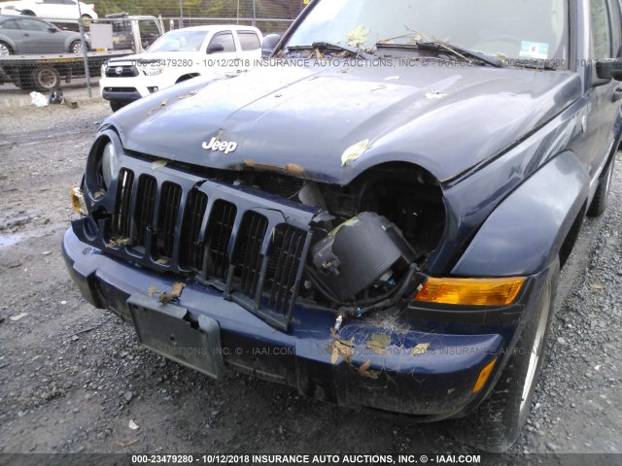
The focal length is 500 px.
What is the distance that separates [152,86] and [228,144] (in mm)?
9394

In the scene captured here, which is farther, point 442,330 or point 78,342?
point 78,342

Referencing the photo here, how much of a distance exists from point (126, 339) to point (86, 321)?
13.9 inches

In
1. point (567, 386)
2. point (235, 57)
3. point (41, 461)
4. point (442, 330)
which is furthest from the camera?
point (235, 57)

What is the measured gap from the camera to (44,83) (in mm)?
13742

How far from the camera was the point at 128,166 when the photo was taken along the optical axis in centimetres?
232

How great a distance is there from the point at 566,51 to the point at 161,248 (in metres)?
2.37

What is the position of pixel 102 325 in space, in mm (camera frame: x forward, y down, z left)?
(3100, 572, 1285)

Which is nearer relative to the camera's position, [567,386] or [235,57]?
[567,386]

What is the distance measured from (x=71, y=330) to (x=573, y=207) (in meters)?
2.80

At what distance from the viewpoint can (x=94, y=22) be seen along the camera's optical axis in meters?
14.2

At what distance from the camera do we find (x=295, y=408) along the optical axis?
2.46 metres

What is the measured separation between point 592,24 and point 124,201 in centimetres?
279

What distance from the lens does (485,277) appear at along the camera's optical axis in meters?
1.72

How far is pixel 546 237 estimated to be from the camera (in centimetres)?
179

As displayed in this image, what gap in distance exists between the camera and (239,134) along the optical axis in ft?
6.96

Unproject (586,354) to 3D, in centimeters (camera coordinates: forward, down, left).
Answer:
(282, 69, -155)

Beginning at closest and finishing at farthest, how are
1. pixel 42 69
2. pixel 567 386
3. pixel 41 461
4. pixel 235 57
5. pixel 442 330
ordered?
pixel 442 330, pixel 41 461, pixel 567 386, pixel 235 57, pixel 42 69

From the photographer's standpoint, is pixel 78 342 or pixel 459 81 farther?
pixel 78 342

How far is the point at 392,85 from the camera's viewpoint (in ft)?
8.09

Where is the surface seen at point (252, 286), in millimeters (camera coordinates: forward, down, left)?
(1959, 210, 229)

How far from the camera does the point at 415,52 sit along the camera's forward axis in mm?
2932

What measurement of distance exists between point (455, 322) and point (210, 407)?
4.43 feet
